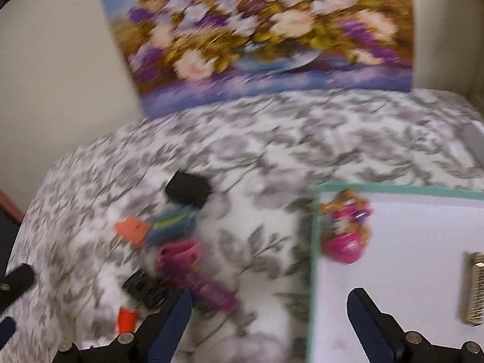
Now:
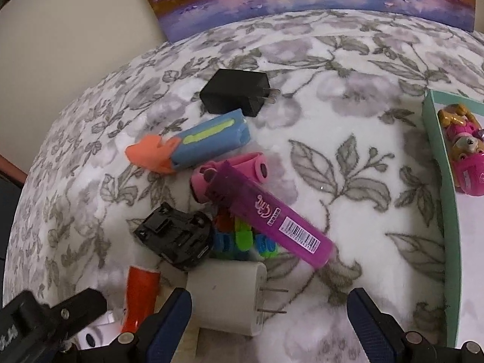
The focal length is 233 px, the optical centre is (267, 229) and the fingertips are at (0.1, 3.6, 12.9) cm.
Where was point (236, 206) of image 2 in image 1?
[177, 278]
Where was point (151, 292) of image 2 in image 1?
[132, 322]
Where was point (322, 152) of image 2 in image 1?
[240, 238]
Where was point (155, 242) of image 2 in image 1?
[136, 292]
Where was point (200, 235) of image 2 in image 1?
[160, 291]
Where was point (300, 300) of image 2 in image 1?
[218, 332]
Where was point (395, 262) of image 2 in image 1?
[280, 311]
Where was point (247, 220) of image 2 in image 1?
[184, 286]
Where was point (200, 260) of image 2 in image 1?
[160, 305]
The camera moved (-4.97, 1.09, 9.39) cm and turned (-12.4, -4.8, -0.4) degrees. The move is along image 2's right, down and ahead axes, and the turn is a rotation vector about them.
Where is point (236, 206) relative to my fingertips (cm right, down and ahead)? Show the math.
In image 1: (177, 278)
Lens distortion: too large to triangulate
Depth ≈ 11.1 cm
Right of the camera = (x - centre x) · depth / focal length = (236 - 267) · 11.1 / 233 = -1.5 cm
Down from the camera = (y - centre y) · depth / focal length = (206 - 229) · 11.1 / 233 = -1.1 cm
Offset = (right, down, depth) - fingertips = (-1.5, -1.1, 11.1) - (0.1, 3.6, 12.9) = (-1.6, -4.7, -1.8) cm
Would the fingertips close on that exact spot? no
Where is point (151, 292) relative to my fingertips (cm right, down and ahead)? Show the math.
In image 1: (132, 322)
Lens distortion: too large to triangulate
Depth ≈ 12.0 cm
Right of the camera ≈ -6.8 cm
Down from the camera ≈ 3.7 cm
Offset = (right, down, depth) - fingertips = (-6.8, 3.7, 12.0) - (0.1, 3.6, 12.9) = (-6.9, 0.1, -0.9) cm
Would the fingertips close on that exact spot? no
